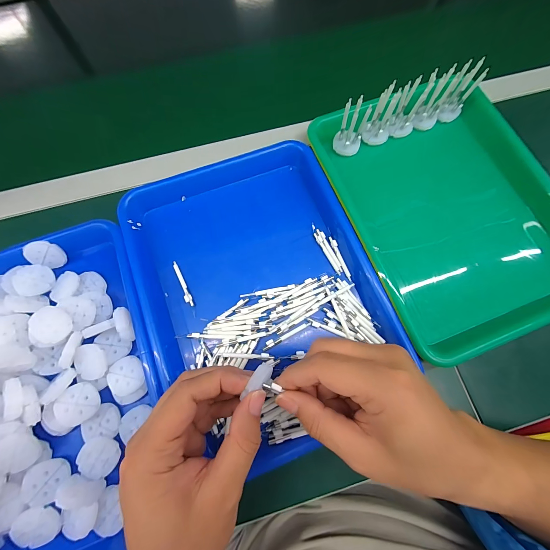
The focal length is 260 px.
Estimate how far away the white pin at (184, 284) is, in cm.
30.2
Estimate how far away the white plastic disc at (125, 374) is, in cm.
26.4
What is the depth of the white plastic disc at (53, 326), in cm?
25.9
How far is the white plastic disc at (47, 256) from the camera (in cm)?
29.5
